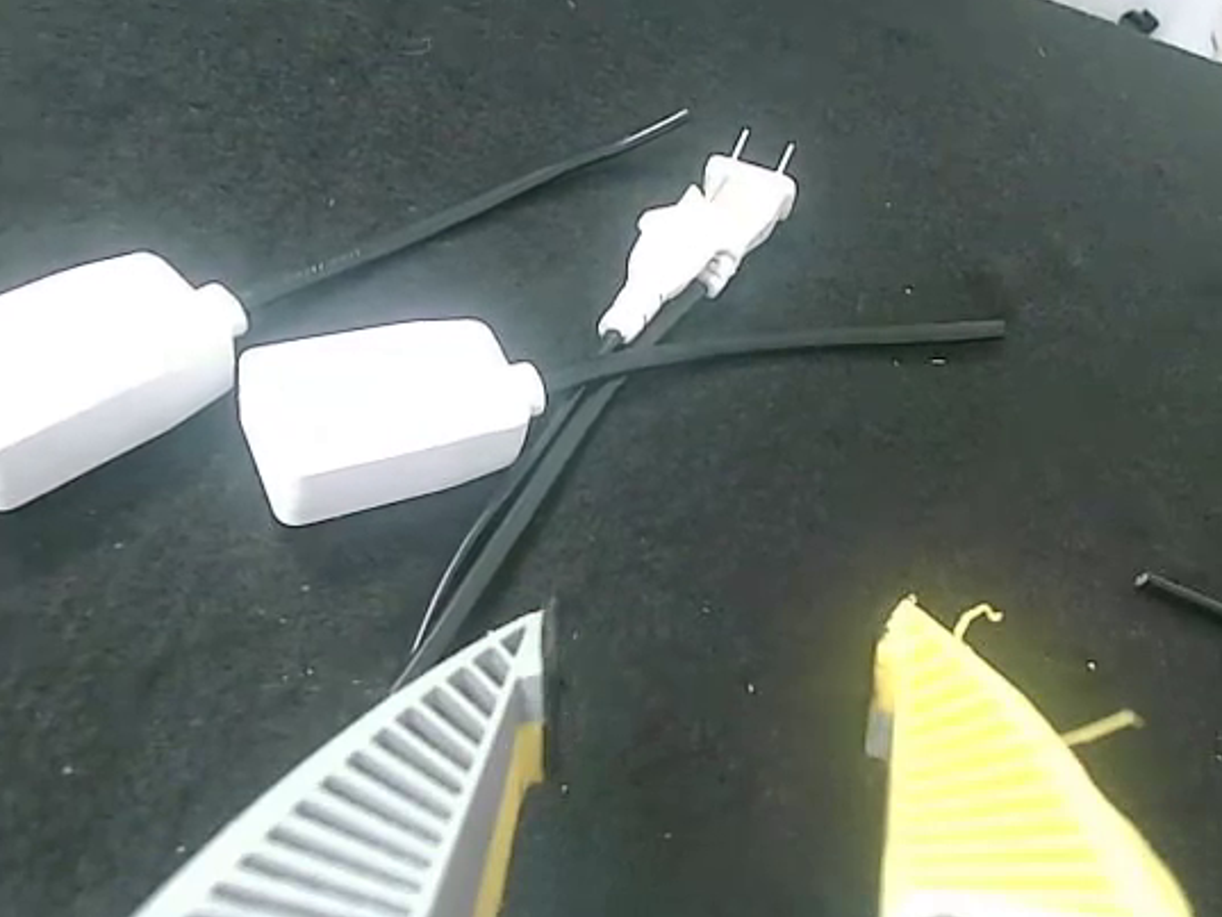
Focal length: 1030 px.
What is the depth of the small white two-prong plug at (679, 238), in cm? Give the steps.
Physical size ≈ 2.6 cm
Edge pixels: (651, 210), (726, 286)
Size in the image = √((726 - 651)² + (286 - 210)²) = 107 px
Distance from the camera = focal length · physical size / size in the image = 1030 · 2.6 / 107 = 25.0 cm
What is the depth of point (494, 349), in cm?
20.5
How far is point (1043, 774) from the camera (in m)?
0.093
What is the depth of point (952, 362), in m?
0.264
